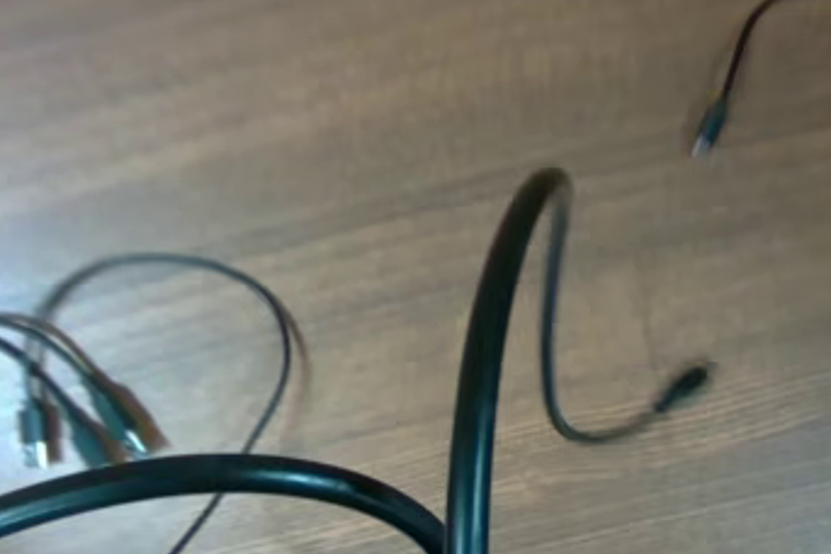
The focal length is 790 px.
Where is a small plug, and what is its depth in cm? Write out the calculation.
Pixel: (40, 414)
Edge pixels: (37, 397), (37, 467)
Size in the image = 467 - 397 = 70 px
Real size ~ 3.6 cm
Distance = focal length * real size / size in the image = 790 * 3.6 / 70 = 40.6 cm
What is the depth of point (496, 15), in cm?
39.5
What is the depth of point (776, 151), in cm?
39.3
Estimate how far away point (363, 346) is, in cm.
39.4
